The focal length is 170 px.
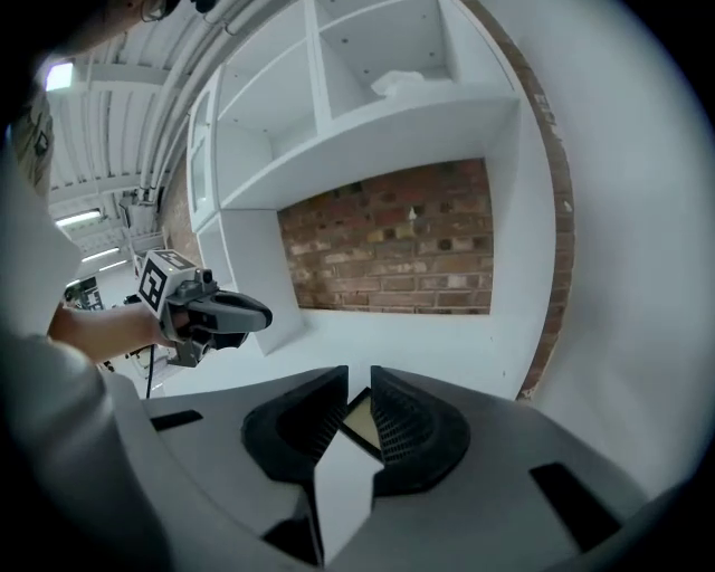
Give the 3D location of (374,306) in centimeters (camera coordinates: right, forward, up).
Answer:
(6.0, 65.3, -8.4)

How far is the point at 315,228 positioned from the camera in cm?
65.0

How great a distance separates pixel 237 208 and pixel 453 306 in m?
0.778

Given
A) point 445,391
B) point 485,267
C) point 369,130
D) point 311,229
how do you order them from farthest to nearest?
point 311,229 > point 485,267 > point 369,130 > point 445,391

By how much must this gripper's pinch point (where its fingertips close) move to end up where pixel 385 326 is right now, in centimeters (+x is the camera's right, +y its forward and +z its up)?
(9.5, 44.3, -8.6)

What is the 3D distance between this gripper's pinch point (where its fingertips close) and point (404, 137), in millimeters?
353

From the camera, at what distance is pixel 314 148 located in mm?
238

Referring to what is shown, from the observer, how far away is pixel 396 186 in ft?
1.585

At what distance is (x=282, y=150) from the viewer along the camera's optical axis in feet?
1.674

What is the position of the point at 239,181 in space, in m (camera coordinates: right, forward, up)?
(-0.398, 0.438, 0.345)

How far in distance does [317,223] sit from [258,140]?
0.416 meters

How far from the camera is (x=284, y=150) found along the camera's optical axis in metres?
0.507

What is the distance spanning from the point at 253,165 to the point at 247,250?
0.318 m

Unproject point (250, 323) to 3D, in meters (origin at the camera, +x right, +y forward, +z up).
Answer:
(-0.131, 0.180, -0.046)

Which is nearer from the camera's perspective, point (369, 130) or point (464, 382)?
point (369, 130)

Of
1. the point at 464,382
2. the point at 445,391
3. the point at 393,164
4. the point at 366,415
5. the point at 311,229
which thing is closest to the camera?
the point at 445,391

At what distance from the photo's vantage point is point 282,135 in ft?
1.605

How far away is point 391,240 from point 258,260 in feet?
1.512

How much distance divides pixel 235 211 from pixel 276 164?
0.288 meters

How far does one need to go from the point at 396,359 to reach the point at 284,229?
0.701m

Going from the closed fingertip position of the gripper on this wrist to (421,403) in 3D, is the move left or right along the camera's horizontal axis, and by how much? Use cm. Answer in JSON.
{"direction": "right", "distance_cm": 3.4}

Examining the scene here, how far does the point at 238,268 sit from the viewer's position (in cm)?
46.1

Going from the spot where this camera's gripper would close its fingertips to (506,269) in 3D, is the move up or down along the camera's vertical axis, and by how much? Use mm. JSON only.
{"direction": "up", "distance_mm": 87}

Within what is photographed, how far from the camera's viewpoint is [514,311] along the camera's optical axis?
261mm

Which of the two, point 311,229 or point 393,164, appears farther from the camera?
point 311,229

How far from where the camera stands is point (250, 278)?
0.501m

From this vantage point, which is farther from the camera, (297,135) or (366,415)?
(297,135)
